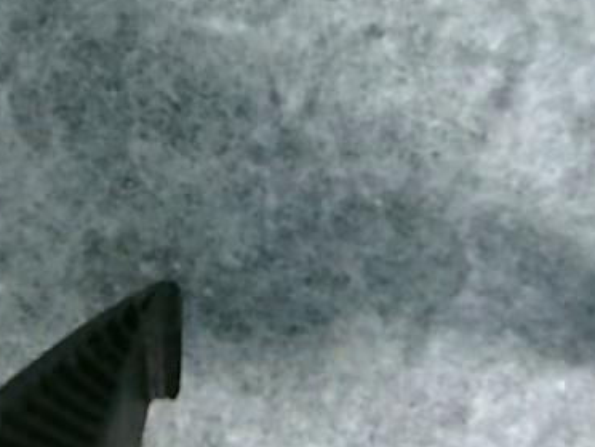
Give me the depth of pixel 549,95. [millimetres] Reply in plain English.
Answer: The z-distance from the camera to pixel 549,95 is 117 millimetres.
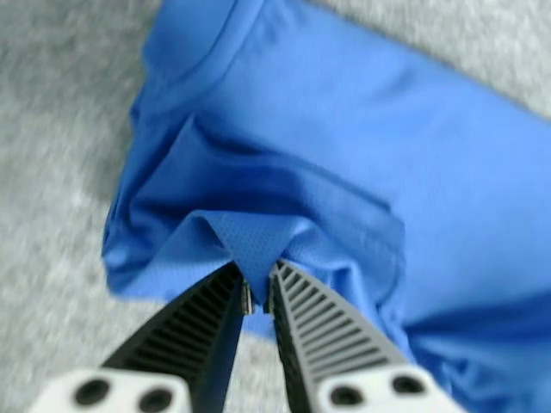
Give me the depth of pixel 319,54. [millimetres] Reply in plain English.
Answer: The z-distance from the camera to pixel 319,54 is 143 millimetres.
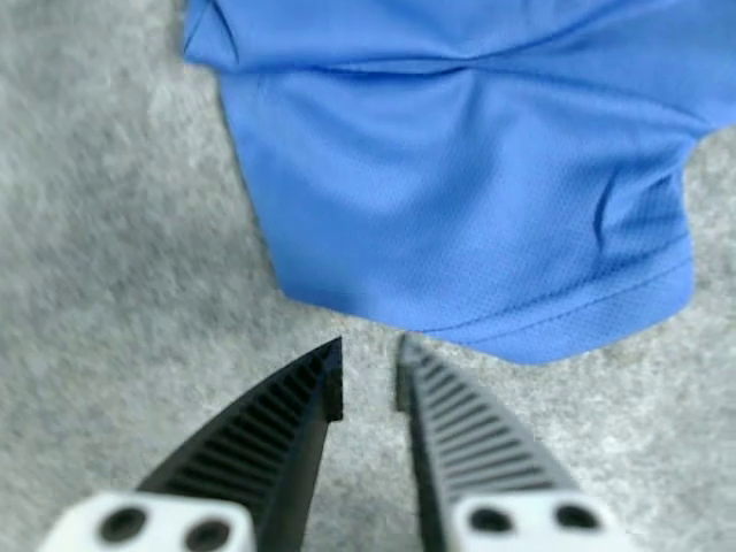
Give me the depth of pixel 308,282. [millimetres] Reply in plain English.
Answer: The z-distance from the camera to pixel 308,282 is 156 millimetres.
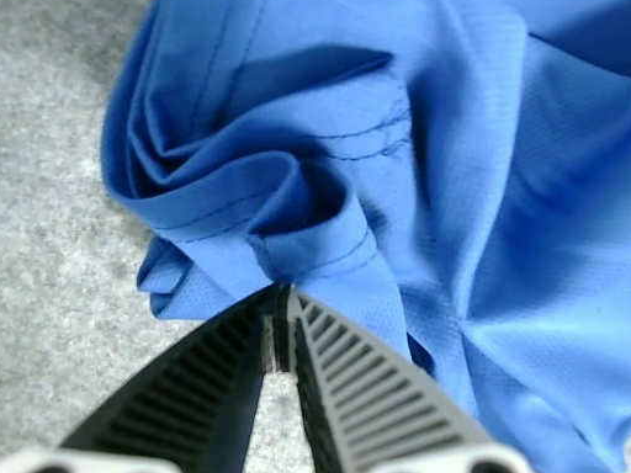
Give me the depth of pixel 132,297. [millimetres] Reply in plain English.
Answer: The z-distance from the camera to pixel 132,297 is 180 millimetres.
